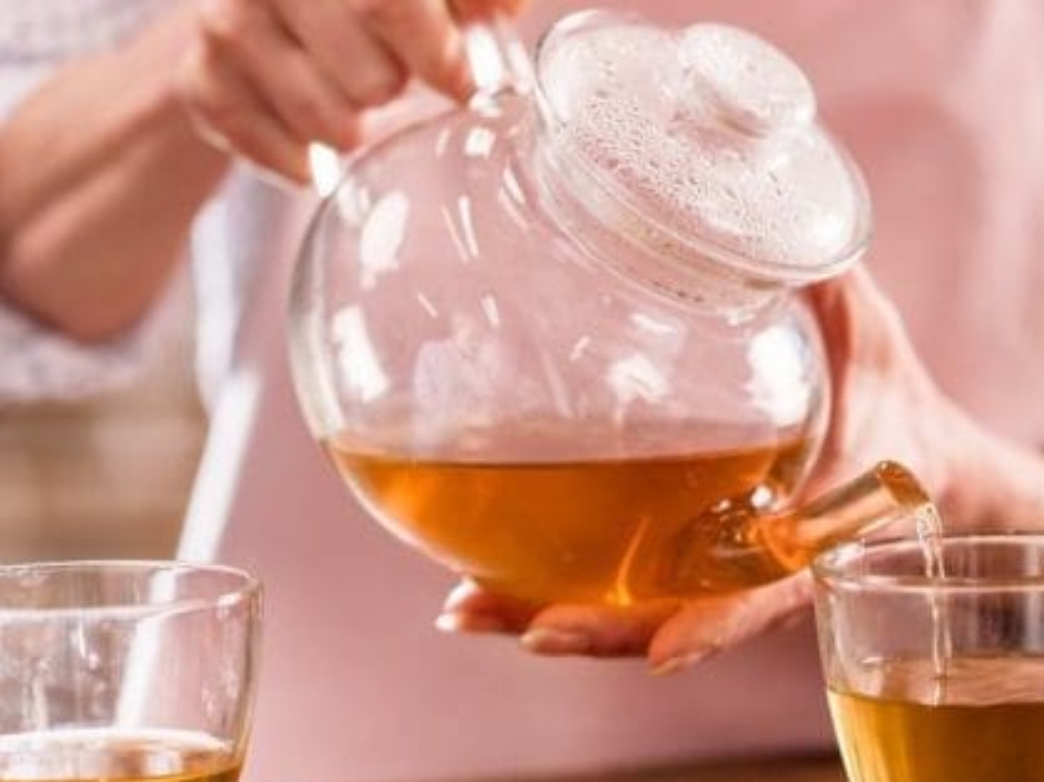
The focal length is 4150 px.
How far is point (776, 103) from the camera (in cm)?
106.3
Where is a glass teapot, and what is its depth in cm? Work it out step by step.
Pixel: (591, 320)
Edges: (536, 598), (651, 26)
Size in pixels = √((651 − 536)² + (598 − 26)²) = 583 px
Real size ≈ 15.2 cm
Depth = focal length × real size ÷ size in pixels = 4150 × 15.2 ÷ 583 = 108.2 cm
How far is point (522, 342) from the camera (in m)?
1.071
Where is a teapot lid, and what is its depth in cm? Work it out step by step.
Pixel: (701, 145)
Edges: (541, 43), (865, 245)
Size in pixels = √((865 − 541)² + (245 − 43)²) = 382 px
Real size ≈ 9.7 cm
Depth = focal length × real size ÷ size in pixels = 4150 × 9.7 ÷ 382 = 105.4 cm
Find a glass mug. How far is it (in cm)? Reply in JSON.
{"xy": [1007, 708], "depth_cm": 101.6}
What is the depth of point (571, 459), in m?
1.071
